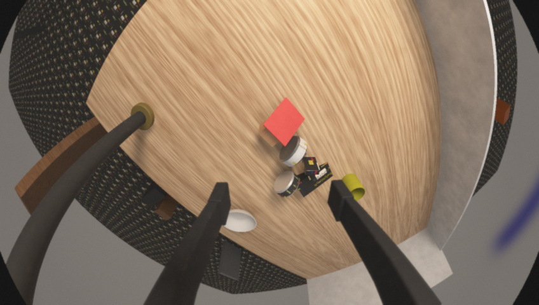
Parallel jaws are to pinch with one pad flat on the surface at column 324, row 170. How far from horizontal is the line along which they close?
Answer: 70 deg
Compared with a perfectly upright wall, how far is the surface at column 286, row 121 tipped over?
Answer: 52 deg
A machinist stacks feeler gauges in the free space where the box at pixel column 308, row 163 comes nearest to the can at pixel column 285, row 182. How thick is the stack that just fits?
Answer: 3.3 cm
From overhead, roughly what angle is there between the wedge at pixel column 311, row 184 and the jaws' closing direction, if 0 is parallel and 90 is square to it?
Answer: 28 deg
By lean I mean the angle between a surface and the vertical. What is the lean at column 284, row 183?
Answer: 1 deg
